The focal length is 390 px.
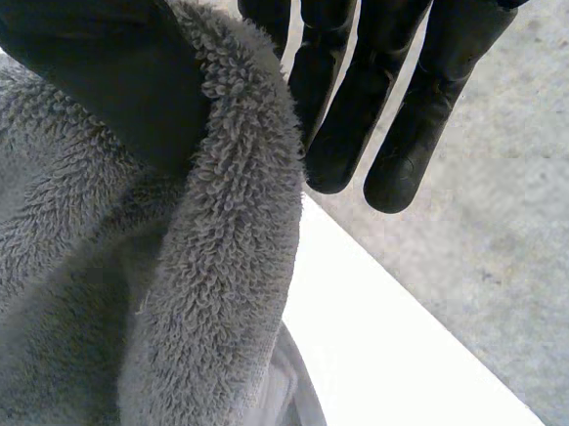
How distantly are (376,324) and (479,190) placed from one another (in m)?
0.259

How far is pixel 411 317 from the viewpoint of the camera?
23.77 inches

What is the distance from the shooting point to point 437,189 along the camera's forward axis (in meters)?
0.612

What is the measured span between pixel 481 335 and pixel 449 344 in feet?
0.185

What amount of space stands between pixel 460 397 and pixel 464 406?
0.040 ft

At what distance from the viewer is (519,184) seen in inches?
22.36

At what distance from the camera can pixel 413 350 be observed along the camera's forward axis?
55.2cm

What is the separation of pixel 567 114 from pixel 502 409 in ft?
1.394

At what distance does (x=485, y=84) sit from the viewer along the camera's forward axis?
1.851 ft

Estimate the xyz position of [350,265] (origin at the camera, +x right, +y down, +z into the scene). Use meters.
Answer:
(0.101, 0.080, 0.601)

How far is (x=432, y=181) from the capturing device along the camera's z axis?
2.013 feet

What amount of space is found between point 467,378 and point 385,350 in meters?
0.168

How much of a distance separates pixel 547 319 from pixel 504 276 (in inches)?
3.29

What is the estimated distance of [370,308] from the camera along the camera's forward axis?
21.68 inches

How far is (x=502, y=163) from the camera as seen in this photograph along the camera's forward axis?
0.573 metres

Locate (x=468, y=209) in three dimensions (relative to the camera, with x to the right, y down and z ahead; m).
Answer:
(0.283, -0.006, 0.599)

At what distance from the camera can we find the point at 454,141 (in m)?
0.592

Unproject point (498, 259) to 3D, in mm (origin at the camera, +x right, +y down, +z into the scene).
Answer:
(324, 70, 595)
